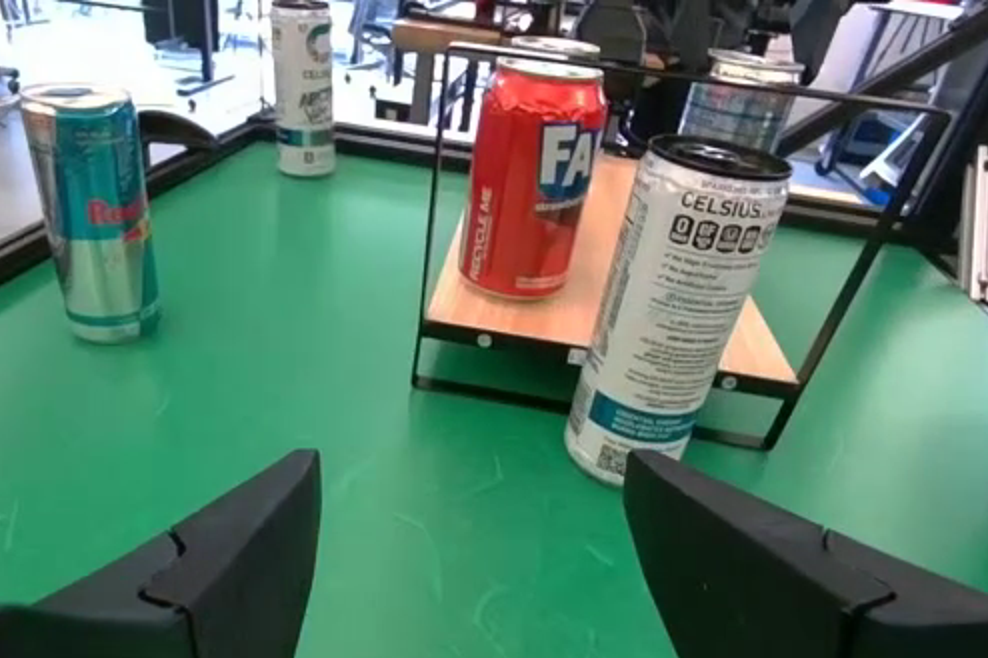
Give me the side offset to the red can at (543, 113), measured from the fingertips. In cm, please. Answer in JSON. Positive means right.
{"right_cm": 5.1}
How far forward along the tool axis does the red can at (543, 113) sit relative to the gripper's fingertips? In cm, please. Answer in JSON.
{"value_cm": 23.4}
